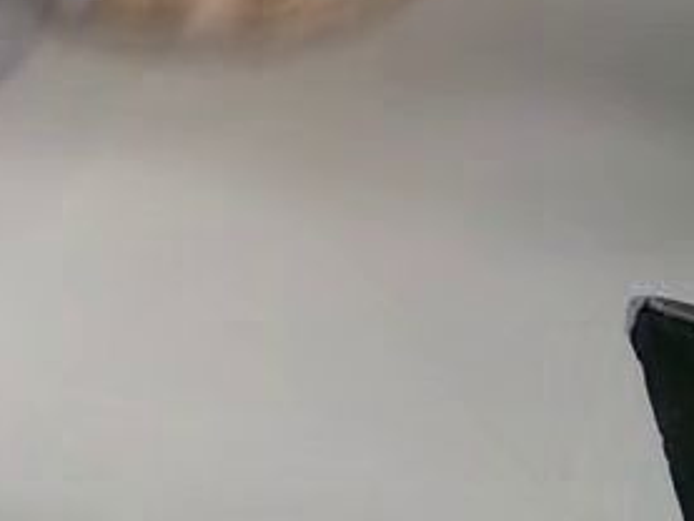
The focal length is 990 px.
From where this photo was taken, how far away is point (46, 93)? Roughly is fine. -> 37 centimeters.
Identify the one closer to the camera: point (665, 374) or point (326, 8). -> Point (665, 374).
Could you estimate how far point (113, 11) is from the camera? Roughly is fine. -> 39 centimeters.
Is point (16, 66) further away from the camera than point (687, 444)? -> Yep.
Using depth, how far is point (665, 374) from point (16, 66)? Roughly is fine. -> 34 centimeters.
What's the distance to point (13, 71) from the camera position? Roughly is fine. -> 39 centimeters.
